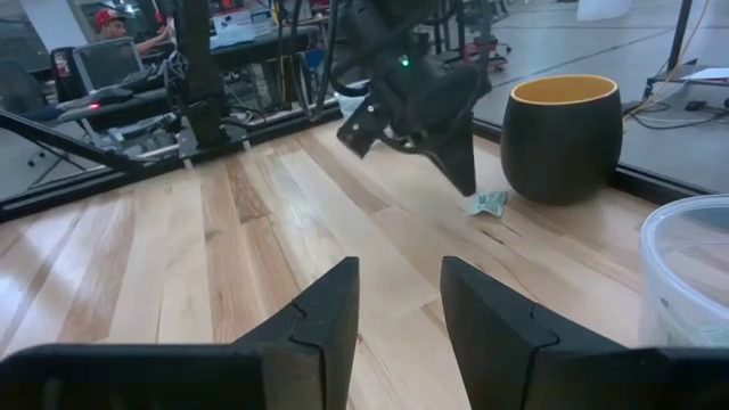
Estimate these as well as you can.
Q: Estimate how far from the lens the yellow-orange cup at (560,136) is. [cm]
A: 31.1 centimeters
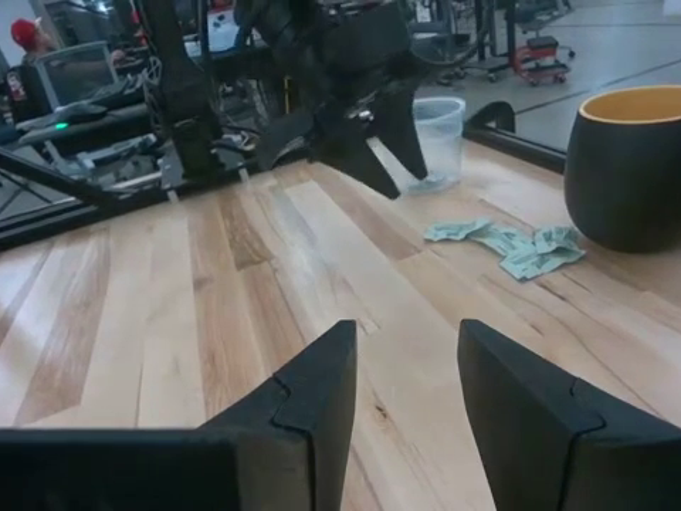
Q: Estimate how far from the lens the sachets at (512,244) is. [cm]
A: 39.0 centimeters
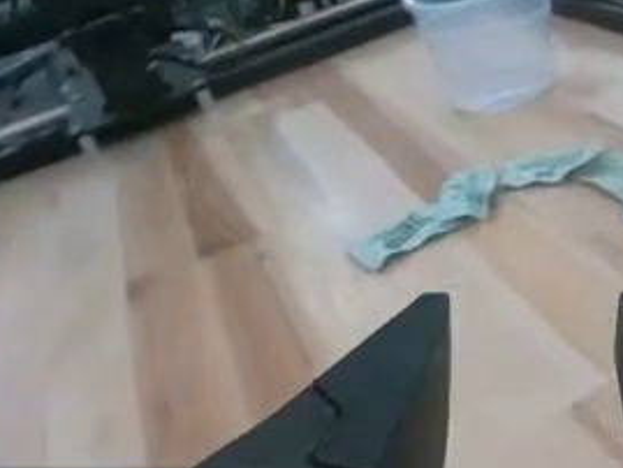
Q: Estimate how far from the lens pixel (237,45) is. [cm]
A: 77.4 centimeters
